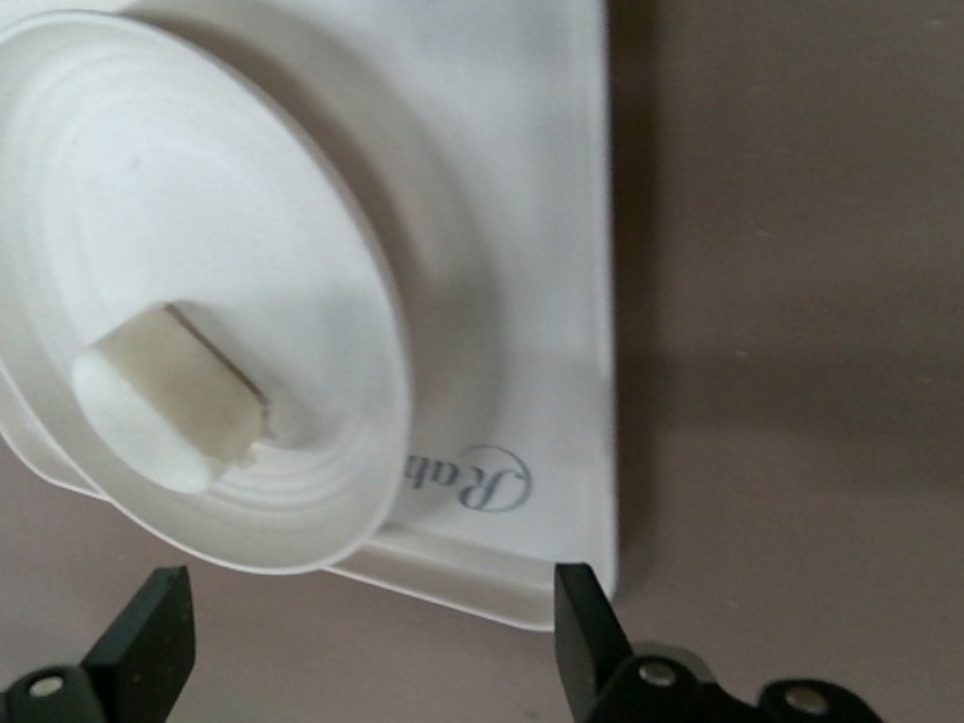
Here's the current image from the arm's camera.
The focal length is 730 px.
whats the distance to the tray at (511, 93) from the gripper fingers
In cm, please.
roughly 12 centimeters
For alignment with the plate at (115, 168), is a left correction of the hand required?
Yes
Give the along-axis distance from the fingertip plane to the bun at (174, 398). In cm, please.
8 centimeters ahead.
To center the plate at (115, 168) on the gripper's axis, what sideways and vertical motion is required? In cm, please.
The gripper should go 9 centimeters left and 10 centimeters up.
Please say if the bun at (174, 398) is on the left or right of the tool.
Left!
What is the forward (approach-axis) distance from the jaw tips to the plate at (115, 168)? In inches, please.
Looks like 4 inches.
